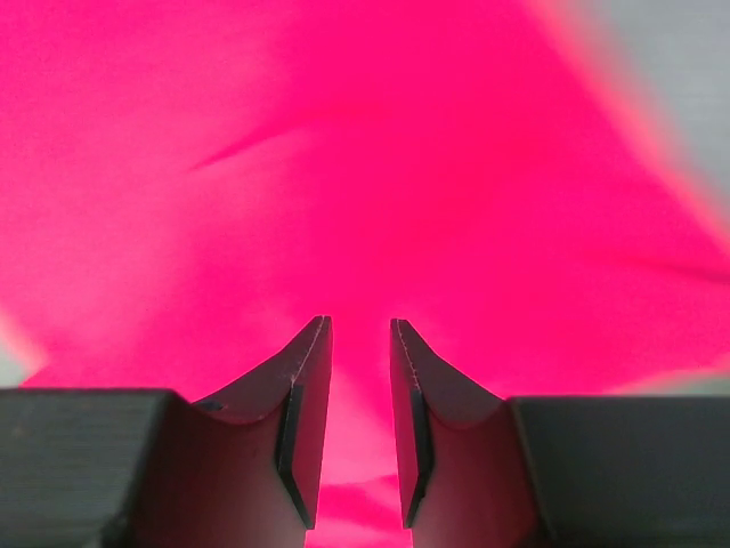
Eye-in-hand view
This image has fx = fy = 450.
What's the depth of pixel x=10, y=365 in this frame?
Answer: Looks like 26.6 cm.
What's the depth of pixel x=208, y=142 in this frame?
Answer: Looks like 22.3 cm.
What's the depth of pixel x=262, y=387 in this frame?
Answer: Looks like 8.5 cm.
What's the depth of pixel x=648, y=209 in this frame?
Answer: Looks like 21.5 cm.
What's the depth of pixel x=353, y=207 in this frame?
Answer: Looks like 22.6 cm.
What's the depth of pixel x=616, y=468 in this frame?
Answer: Looks like 3.2 cm.
